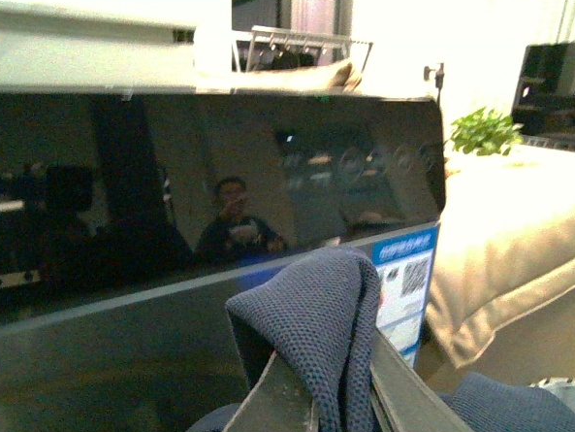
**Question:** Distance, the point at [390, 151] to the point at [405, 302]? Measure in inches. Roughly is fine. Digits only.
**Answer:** 5

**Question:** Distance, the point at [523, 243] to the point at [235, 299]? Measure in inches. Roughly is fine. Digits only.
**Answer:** 23

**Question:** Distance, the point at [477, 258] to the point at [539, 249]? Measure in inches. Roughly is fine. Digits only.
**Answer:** 6

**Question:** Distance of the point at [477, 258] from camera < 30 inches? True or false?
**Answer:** True

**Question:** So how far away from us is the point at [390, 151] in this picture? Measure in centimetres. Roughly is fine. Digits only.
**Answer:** 28

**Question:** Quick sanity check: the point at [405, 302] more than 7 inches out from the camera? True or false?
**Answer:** True

